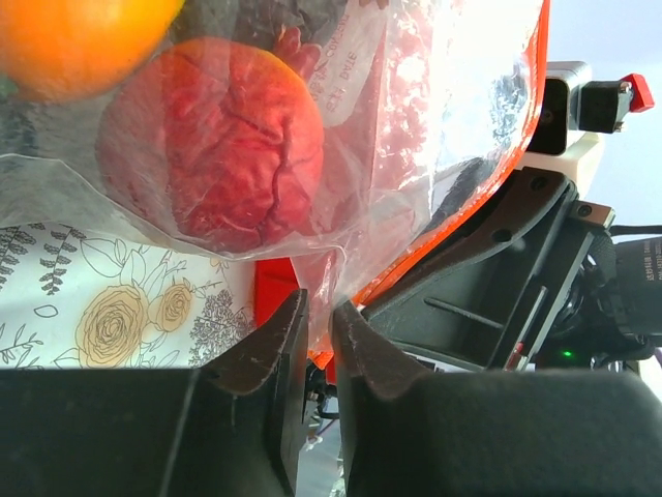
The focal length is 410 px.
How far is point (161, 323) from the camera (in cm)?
20.9
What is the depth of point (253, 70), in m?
0.106
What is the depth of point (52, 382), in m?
0.032
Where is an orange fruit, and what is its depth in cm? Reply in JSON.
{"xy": [65, 49], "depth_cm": 8.5}
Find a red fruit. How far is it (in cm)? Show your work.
Pixel: (210, 140)
Endpoints: (110, 105), (318, 179)
Span in pixels = sqrt((318 - 110)^2 + (179 - 105)^2) = 221 px
True span: about 5.8 cm
Distance = focal length * true span / span in pixels = 410 * 5.8 / 221 = 10.8 cm
